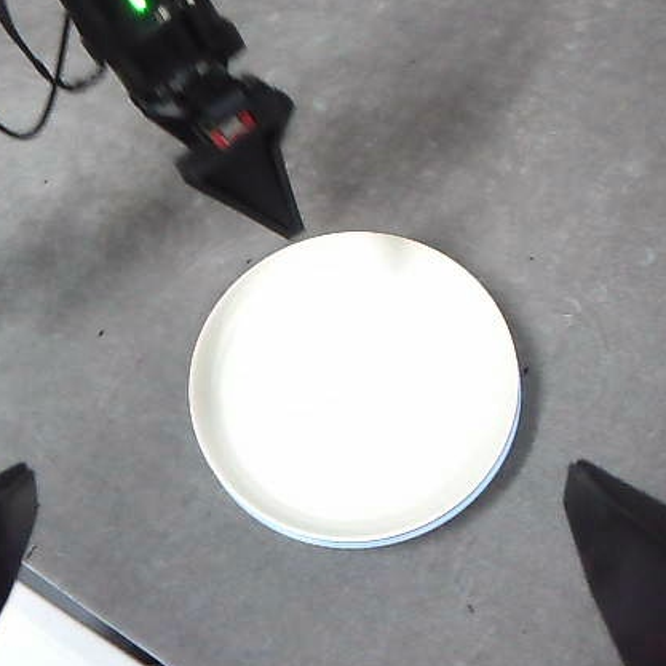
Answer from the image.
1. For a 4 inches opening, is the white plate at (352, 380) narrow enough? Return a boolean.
false
